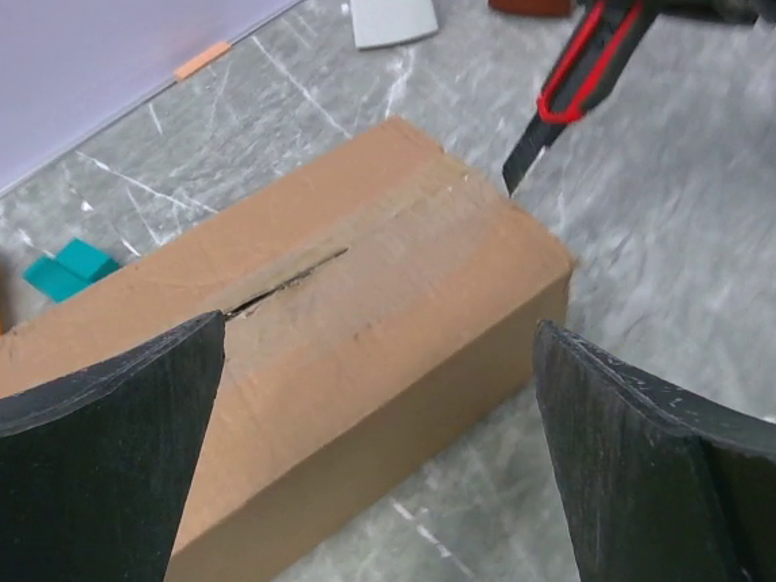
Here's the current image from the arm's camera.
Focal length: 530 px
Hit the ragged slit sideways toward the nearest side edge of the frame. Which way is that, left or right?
left
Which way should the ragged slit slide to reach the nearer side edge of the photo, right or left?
left
